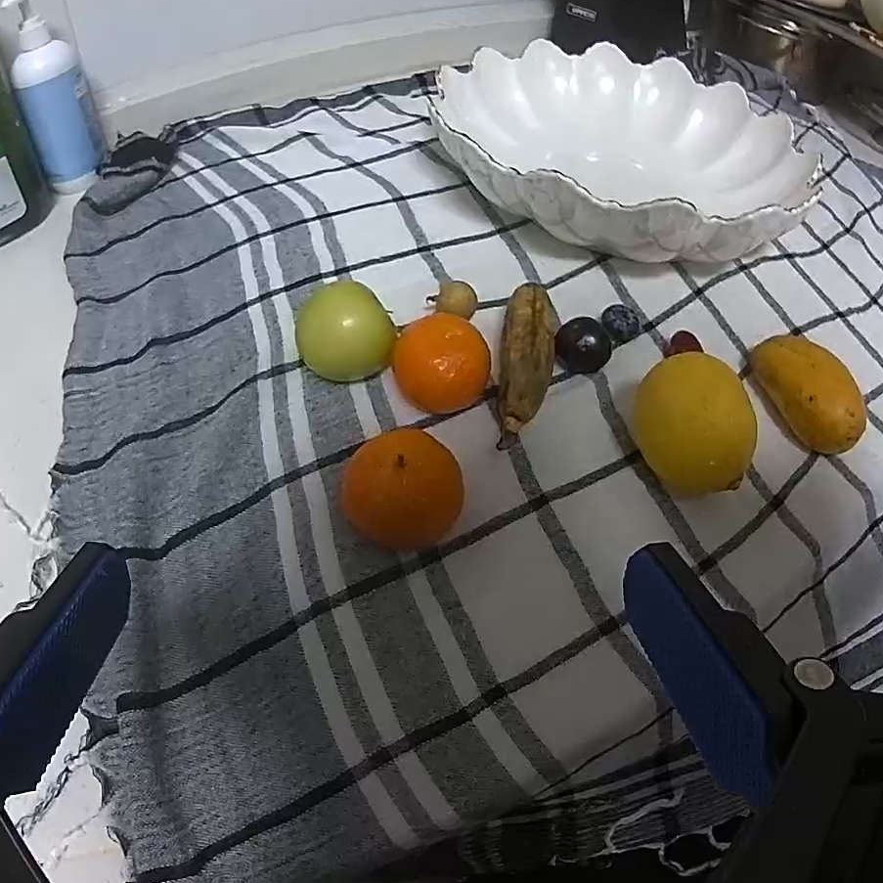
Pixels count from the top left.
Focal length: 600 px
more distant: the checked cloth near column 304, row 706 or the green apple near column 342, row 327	the green apple
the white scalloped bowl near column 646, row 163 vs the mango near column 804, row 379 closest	the mango
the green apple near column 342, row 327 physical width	44 mm
